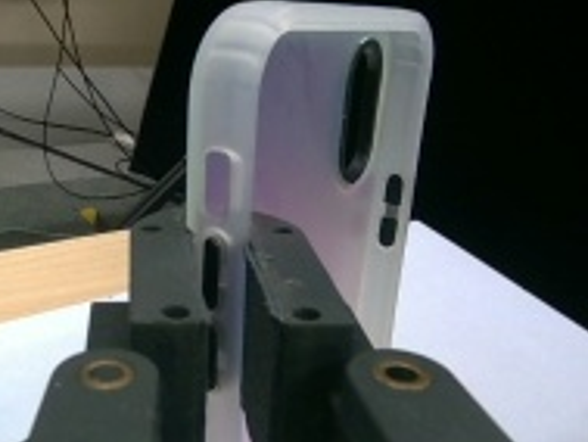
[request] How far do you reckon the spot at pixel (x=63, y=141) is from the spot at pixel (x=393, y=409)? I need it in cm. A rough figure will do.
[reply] 212 centimeters
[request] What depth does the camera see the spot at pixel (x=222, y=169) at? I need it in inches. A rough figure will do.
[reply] 4 inches
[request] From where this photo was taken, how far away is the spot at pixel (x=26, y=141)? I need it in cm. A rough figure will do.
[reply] 196 centimeters
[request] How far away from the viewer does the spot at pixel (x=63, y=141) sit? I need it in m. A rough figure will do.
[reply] 2.04 meters
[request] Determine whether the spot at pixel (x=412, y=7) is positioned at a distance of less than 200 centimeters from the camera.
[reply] yes
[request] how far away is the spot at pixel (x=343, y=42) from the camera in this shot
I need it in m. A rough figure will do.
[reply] 0.15 meters
